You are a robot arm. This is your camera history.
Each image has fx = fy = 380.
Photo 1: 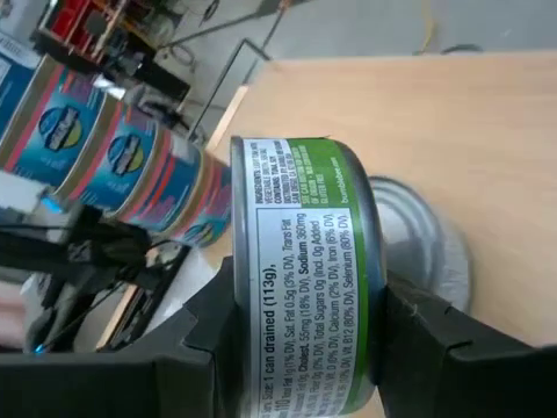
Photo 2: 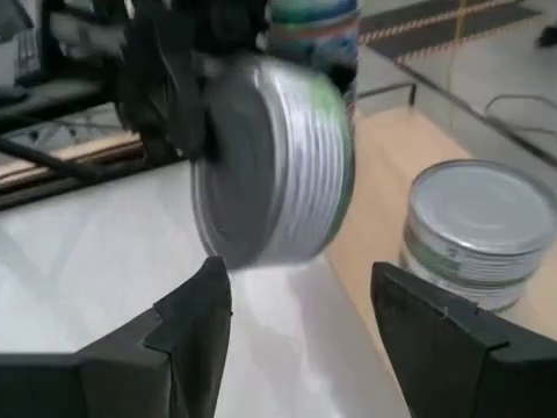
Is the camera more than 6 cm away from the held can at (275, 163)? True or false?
True.

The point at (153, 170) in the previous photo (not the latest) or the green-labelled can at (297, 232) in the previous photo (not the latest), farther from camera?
The point at (153, 170) in the previous photo (not the latest).

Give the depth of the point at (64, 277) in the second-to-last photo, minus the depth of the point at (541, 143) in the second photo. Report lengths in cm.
-138.0 cm.

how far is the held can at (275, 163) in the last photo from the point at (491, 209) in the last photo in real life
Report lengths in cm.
15.9 cm.

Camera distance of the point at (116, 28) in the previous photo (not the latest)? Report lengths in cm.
418.1 cm.

